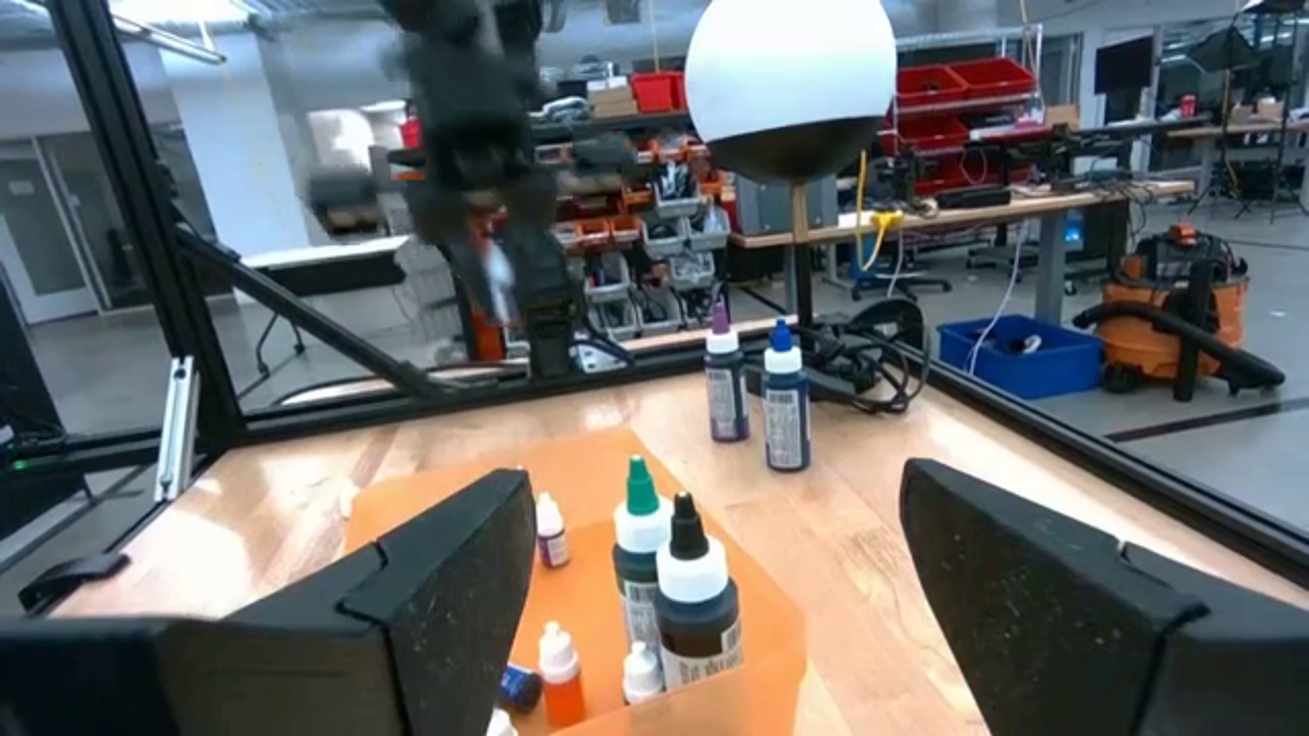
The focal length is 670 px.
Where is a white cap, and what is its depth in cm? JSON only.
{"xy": [561, 665], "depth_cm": 30.1}
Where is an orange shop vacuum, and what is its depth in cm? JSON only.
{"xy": [1166, 317], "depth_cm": 232.6}
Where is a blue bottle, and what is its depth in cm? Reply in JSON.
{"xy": [784, 364], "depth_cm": 49.1}
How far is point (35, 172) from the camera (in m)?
3.959
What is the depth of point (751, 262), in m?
2.718
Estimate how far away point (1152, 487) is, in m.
0.415
